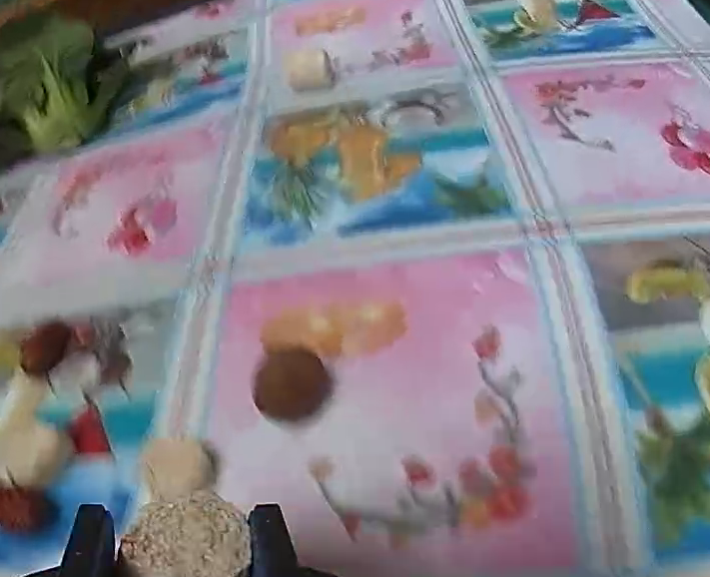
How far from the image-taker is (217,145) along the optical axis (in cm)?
34.8

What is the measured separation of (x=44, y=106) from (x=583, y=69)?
0.349 meters

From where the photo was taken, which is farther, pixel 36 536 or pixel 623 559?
pixel 36 536

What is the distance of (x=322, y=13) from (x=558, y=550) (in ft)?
1.338

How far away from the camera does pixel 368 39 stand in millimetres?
408

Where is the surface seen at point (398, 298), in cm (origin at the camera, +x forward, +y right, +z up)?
(23.4, 1.7, -0.4)

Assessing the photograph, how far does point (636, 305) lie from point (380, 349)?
98 mm

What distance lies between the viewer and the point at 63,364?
244 millimetres

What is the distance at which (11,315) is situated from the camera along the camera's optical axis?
0.911ft

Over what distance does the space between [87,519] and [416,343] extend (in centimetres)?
13.9

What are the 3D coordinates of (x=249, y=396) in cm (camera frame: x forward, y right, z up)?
(21.4, -3.7, -3.8)

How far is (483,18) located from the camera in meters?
0.397

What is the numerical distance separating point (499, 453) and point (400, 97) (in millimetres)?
228

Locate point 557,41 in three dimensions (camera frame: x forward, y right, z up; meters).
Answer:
(0.363, 0.139, 0.158)

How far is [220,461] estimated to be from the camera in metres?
0.196

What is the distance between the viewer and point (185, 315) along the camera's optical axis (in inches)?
9.81

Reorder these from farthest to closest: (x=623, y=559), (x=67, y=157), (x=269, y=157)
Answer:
(x=67, y=157)
(x=269, y=157)
(x=623, y=559)

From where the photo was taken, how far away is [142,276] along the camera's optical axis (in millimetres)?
275

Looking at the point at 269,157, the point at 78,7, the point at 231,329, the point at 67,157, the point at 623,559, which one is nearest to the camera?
the point at 623,559

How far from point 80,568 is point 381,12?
1.411ft

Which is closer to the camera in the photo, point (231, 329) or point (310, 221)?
point (231, 329)

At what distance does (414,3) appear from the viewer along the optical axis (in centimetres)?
42.4

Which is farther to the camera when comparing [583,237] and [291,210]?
[291,210]
